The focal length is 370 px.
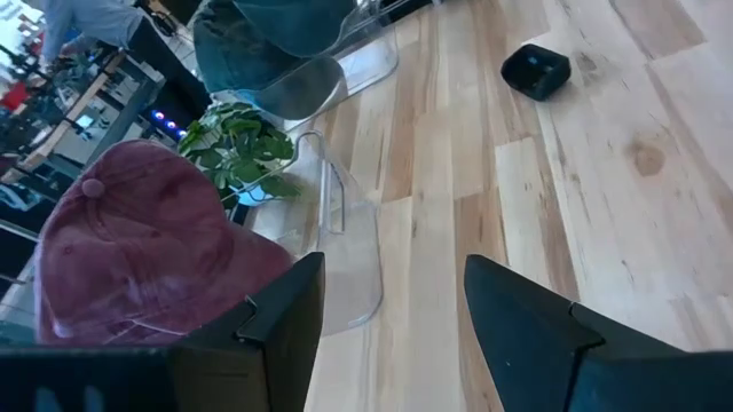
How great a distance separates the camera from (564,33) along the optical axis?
1.403 feet

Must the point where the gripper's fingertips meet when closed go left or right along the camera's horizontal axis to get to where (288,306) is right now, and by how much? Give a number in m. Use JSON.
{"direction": "left", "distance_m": 0.026}

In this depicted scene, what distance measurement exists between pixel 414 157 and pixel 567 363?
39.7cm

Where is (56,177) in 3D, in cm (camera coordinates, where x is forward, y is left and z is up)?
(297.6, 253.7, 25.6)

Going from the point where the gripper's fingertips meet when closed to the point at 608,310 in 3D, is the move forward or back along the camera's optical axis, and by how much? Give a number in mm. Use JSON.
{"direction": "forward", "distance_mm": 142}

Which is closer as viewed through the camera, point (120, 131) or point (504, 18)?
point (504, 18)

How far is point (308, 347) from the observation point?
8.6 centimetres

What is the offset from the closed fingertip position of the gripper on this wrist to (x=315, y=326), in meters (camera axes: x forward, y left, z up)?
(-0.018, 0.023, -0.010)

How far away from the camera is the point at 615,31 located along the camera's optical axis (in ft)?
1.270

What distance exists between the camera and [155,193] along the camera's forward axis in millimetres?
349

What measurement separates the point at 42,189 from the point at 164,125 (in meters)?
1.052

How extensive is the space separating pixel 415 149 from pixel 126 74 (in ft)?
12.994

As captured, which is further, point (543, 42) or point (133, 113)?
point (133, 113)

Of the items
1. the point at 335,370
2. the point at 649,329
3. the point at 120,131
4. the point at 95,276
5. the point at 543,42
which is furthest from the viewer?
the point at 120,131

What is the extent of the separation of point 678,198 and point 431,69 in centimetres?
35.8

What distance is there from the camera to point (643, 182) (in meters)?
0.286

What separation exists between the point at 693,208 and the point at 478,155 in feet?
0.609

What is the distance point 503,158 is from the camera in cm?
37.4

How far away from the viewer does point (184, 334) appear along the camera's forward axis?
333 mm

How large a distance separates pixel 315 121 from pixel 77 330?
451 millimetres

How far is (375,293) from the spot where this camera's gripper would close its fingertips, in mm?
263

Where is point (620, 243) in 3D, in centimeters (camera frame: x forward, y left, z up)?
(27.1, -18.5, -2.5)

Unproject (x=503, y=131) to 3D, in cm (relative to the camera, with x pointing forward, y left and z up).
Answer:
(39.5, -14.3, 8.4)

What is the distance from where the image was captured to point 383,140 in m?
0.499

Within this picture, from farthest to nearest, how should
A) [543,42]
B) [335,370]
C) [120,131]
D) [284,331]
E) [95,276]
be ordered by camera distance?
[120,131], [543,42], [335,370], [95,276], [284,331]

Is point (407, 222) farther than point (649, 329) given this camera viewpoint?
Yes

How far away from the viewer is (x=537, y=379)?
0.230 ft
